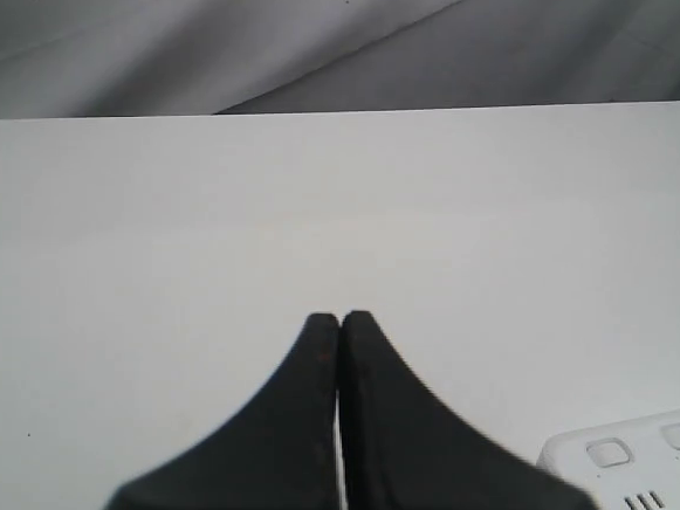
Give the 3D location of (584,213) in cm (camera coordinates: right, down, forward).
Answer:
(21.6, -3.7, 51.1)

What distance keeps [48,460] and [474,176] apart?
1.388 ft

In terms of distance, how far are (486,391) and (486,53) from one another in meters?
0.748

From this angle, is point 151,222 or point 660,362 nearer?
point 660,362

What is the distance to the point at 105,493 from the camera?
0.952 feet

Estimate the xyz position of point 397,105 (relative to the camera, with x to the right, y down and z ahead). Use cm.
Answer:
(9.7, -25.3, 96.6)

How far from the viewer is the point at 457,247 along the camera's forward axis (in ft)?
1.519

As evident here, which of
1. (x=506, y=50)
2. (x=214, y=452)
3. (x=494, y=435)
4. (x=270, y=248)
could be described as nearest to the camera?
(x=214, y=452)

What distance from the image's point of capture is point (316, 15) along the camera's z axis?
2.766ft

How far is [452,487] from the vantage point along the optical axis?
59 millimetres

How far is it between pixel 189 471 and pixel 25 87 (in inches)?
35.93

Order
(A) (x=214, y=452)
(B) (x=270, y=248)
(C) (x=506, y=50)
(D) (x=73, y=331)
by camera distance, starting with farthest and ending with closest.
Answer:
1. (C) (x=506, y=50)
2. (B) (x=270, y=248)
3. (D) (x=73, y=331)
4. (A) (x=214, y=452)

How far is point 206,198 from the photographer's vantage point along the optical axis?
515 mm

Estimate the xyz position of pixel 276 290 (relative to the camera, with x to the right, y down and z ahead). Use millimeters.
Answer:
(-45, 26, 415)

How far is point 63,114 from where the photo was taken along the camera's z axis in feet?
2.781

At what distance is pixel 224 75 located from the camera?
86.7 cm

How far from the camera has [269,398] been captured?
83 millimetres

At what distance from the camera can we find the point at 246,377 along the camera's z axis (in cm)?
35.1

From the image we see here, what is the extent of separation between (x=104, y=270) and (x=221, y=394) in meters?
0.154

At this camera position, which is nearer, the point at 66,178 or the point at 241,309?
the point at 241,309

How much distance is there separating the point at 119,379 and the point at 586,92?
956 millimetres

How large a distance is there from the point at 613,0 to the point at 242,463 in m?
1.077

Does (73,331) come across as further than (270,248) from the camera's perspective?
No
